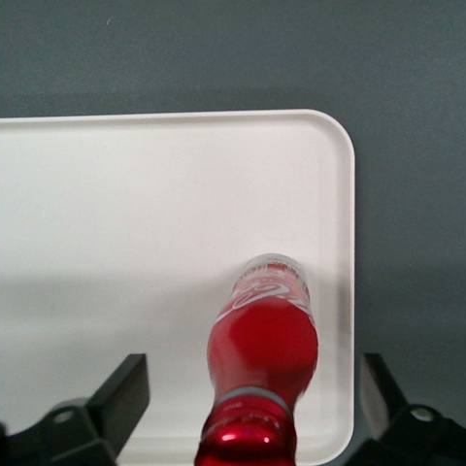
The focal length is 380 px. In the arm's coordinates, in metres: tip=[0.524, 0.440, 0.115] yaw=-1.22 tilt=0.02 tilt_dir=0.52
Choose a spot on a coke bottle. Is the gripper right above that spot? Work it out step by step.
Coke bottle: pixel (262, 345)
Going straight down, the gripper lands at: (251, 361)
Offset right in the picture ≈ 0.005 m
Offset up in the picture ≈ 0.011 m
Picture right, in the arm's axes = (cos(yaw), sin(yaw)) = (cos(-1.22), sin(-1.22)) = (0.344, -0.939)
Picture up, in the arm's axes = (-sin(yaw), cos(yaw)) = (0.939, 0.344)
Move = offset right × picture right + offset up × picture up = 0.005 × (0.344, -0.939) + 0.011 × (0.939, 0.344) = (0.012, -0.001) m
Target = tip + move = (0.524, 0.440) + (0.012, -0.001) = (0.536, 0.439) m
Length of the move = √(0.012² + (-0.001)²) = 0.012 m
Lined up (within 0.02 m)? 0.012 < 0.02, so yes
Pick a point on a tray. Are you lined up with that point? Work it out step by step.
Tray: pixel (111, 230)
Going straight down, the gripper lands at: (251, 361)
Offset right in the picture ≈ -0.114 m
Offset up in the picture ≈ 0.045 m
Picture right, in the arm's axes = (cos(yaw), sin(yaw)) = (cos(-1.22), sin(-1.22)) = (0.344, -0.939)
Picture up, in the arm's axes = (-sin(yaw), cos(yaw)) = (0.939, 0.344)
Move = offset right × picture right + offset up × picture up = -0.114 × (0.344, -0.939) + 0.045 × (0.939, 0.344) = (0.003, 0.123) m
Target = tip + move = (0.524, 0.440) + (0.003, 0.123) = (0.527, 0.563) m
Length of the move = √(0.003² + 0.123²) = 0.123 m
Lined up (within 0.02 m)? 0.123 ≥ 0.02, so no
